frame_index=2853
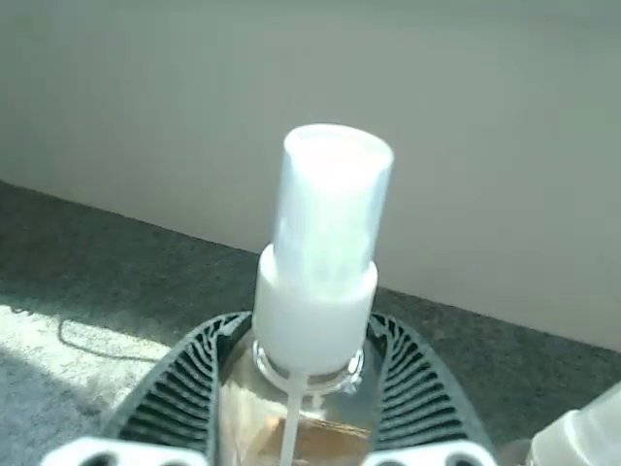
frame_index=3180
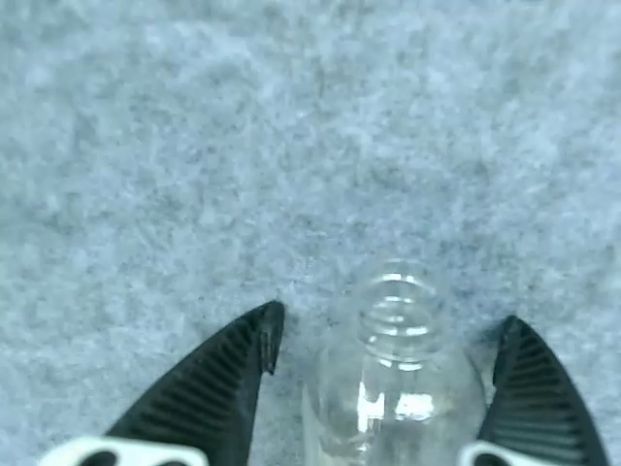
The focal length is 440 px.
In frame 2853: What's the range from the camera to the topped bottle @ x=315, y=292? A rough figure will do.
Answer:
about 88 millimeters
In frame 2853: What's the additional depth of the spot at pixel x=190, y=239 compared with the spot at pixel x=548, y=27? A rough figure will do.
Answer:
about 192 millimeters
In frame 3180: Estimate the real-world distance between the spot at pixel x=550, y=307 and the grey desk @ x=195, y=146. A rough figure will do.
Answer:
about 94 millimeters
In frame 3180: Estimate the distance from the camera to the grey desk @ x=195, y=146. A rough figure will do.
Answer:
about 97 millimeters
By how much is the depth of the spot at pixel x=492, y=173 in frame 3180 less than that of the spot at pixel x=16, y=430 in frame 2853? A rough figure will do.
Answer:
166 millimeters
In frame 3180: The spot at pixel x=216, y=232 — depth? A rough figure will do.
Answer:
about 106 millimeters
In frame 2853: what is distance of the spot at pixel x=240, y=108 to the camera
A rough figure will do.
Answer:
about 324 millimeters
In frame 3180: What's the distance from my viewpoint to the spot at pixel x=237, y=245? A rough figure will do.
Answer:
about 107 millimeters
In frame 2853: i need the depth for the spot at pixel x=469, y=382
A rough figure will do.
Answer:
about 288 millimeters
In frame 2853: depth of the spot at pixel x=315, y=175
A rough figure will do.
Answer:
about 77 millimeters
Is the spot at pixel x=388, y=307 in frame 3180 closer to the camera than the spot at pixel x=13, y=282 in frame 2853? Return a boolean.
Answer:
true
